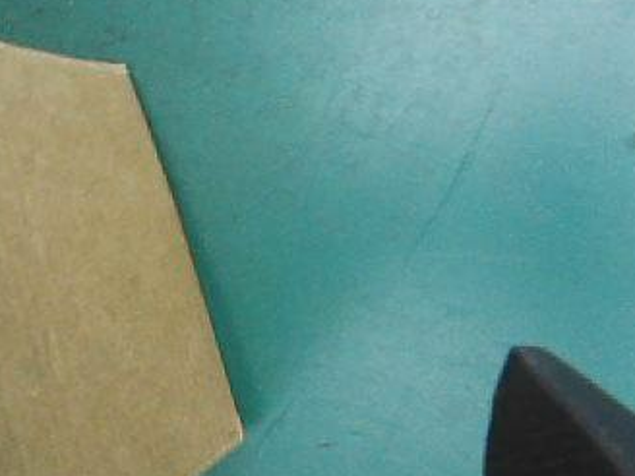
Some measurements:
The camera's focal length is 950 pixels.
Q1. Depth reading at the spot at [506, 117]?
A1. Roughly 0.230 m.

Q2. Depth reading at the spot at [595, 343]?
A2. Roughly 0.233 m.

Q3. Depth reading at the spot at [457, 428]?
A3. Roughly 0.244 m.

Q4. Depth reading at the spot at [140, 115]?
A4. Roughly 0.250 m.

